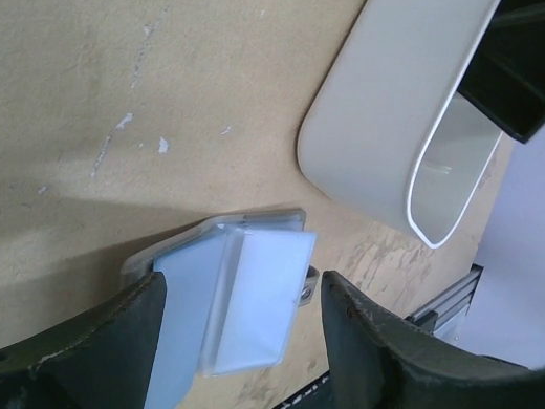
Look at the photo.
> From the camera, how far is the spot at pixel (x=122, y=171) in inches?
Roughly 6.8 in.
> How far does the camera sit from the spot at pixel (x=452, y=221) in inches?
Around 10.6 in.
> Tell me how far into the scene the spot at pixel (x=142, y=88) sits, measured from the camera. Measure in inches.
The depth is 6.6 in.
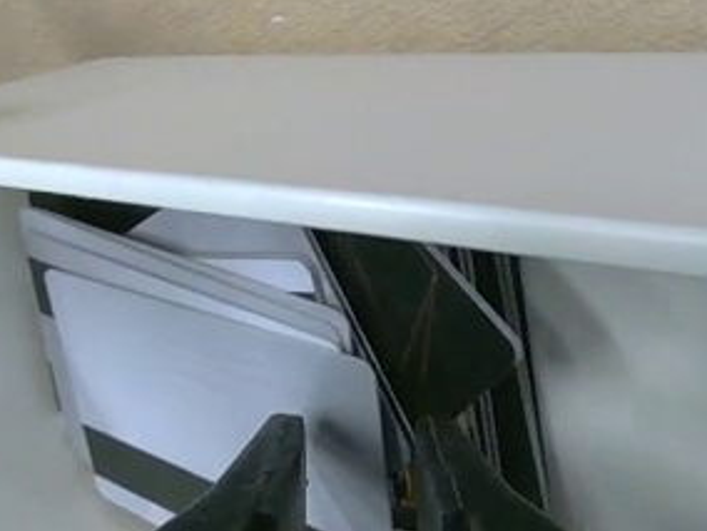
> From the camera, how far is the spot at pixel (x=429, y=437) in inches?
Roughly 5.1 in.
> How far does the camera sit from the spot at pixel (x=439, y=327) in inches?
Around 5.4 in.
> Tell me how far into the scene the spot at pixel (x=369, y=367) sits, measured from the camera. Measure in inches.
The depth is 5.5 in.
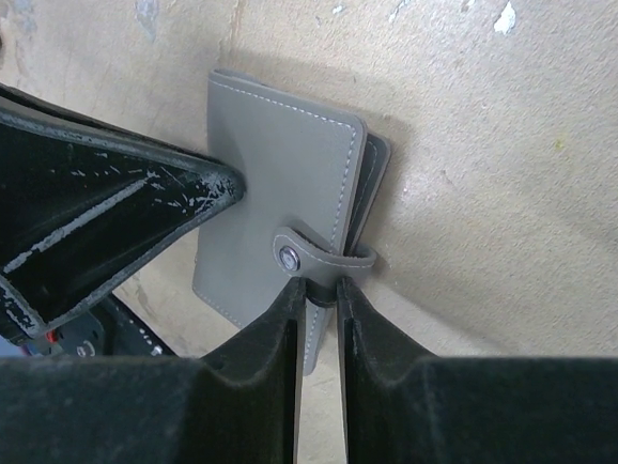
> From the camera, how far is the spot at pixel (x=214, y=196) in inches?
Roughly 6.1 in.
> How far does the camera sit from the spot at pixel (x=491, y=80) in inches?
Around 4.7 in.
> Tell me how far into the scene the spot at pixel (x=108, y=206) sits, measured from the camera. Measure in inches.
The depth is 5.3 in.
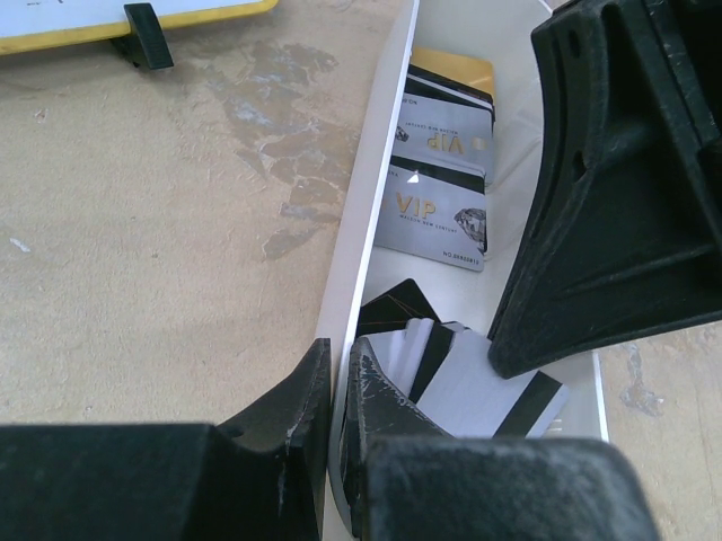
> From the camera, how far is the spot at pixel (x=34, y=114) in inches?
Roughly 8.5 in.
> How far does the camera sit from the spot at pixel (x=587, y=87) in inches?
Around 4.6 in.
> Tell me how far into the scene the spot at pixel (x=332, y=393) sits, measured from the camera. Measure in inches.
The depth is 4.7 in.
